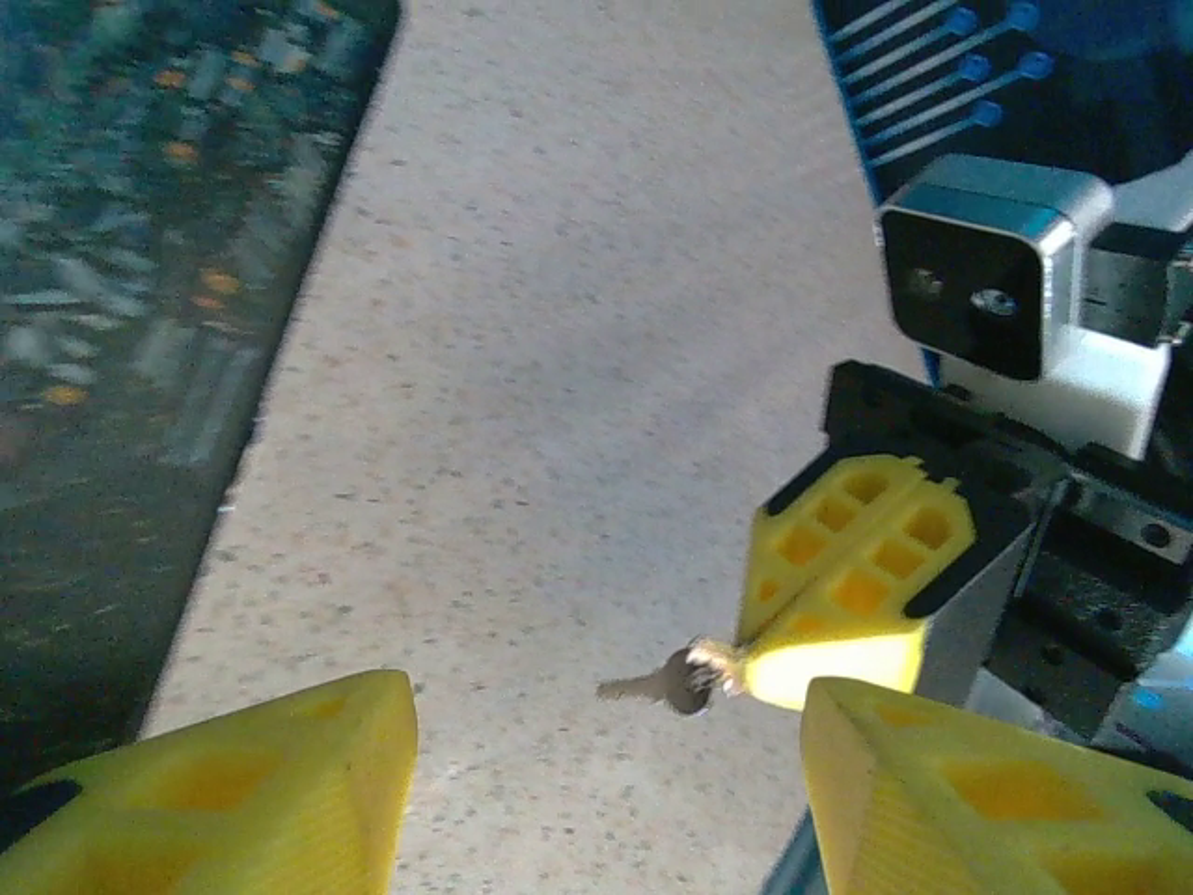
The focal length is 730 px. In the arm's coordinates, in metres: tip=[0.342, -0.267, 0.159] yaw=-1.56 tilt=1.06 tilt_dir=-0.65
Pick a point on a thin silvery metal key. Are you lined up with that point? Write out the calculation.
Thin silvery metal key: at (681, 685)
Going straight down, the gripper lands at: (203, 682)
Offset right in the image ≈ 0.073 m
Offset up in the image ≈ 0.000 m
Image right, in the arm's axes = (cos(yaw), sin(yaw)) = (cos(-1.56), sin(-1.56)) = (0.011, -1.000)
Image up, in the arm's axes = (-sin(yaw), cos(yaw)) = (1.000, 0.011)
Move = offset right × image right + offset up × image up = 0.073 × (0.011, -1.000) + 0.000 × (1.000, 0.011) = (0.001, -0.073) m
Goal = tip + move = (0.342, -0.267) + (0.001, -0.073) = (0.343, -0.340) m
Distance to move = √(0.001² + (-0.073)²) = 0.073 m
Lined up (within 0.02 m)? 0.073 ≥ 0.02, so no
